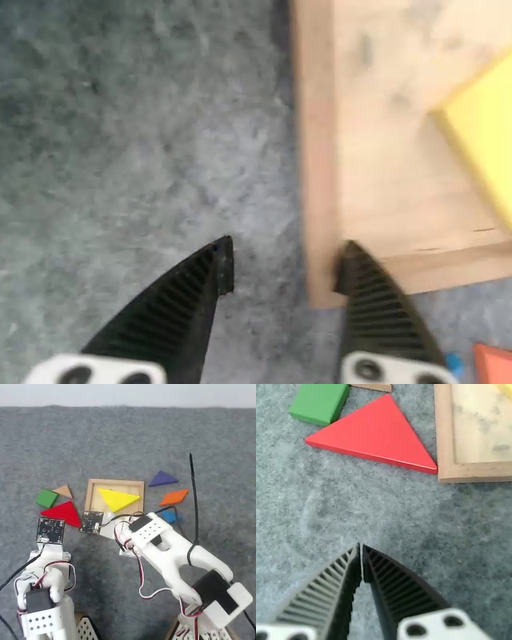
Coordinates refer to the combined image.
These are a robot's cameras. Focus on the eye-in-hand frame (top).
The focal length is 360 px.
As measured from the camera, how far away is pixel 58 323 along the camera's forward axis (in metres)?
0.12

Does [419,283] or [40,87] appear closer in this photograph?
[40,87]

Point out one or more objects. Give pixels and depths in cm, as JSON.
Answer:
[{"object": "yellow triangle", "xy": [485, 137], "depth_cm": 11.6}]

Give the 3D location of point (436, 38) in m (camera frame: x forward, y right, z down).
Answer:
(0.109, 0.052, -0.047)

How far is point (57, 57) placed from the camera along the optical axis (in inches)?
3.80

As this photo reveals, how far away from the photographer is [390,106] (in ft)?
0.37

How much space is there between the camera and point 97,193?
0.11 m

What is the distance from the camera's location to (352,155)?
0.12m

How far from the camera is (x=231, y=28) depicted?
101 millimetres

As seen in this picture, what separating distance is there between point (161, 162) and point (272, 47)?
1.84 inches

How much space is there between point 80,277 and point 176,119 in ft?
0.20

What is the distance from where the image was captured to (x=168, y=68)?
0.10m

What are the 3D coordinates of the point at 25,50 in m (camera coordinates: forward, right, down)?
(0.095, -0.063, -0.037)

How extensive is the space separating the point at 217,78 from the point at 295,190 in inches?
1.66

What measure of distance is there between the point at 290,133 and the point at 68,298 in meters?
0.09

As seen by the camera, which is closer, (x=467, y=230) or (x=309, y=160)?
(x=309, y=160)

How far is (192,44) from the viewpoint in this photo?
0.10 meters
